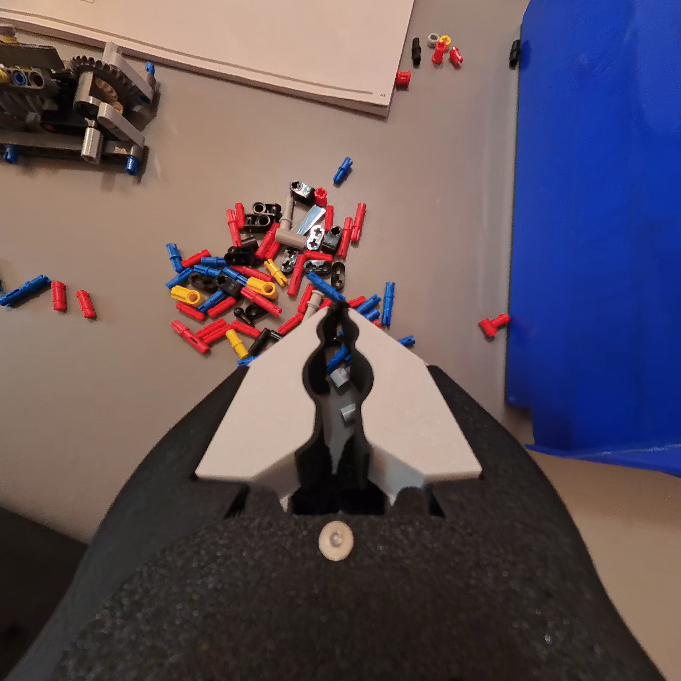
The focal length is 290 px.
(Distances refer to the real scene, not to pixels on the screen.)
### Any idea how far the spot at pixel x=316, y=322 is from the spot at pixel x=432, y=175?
0.128 metres

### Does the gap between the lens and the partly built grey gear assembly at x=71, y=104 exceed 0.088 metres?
Yep

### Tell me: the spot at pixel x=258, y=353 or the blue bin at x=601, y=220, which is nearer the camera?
The blue bin at x=601, y=220

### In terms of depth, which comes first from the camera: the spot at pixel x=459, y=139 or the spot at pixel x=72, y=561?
The spot at pixel x=72, y=561

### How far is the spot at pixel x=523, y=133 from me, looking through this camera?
0.174 metres

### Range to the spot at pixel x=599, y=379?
0.093 metres

